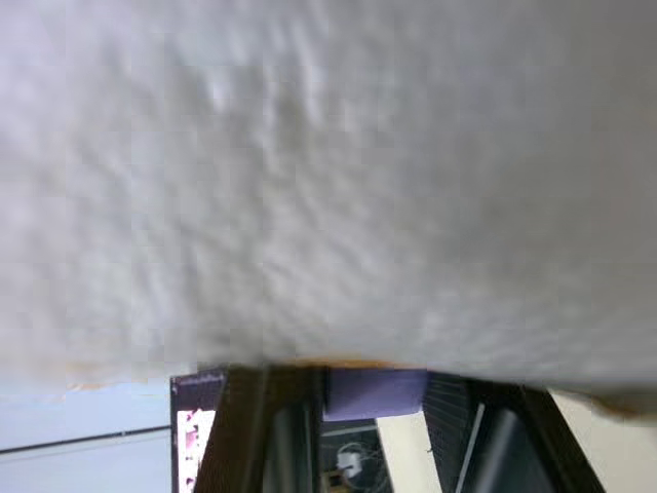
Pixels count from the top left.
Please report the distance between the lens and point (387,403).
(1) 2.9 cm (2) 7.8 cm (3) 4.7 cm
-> 2
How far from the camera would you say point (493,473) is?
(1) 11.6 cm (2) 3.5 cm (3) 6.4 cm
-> 3
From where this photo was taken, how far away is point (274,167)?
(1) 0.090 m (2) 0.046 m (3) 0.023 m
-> 2
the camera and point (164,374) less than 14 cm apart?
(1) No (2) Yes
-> 2
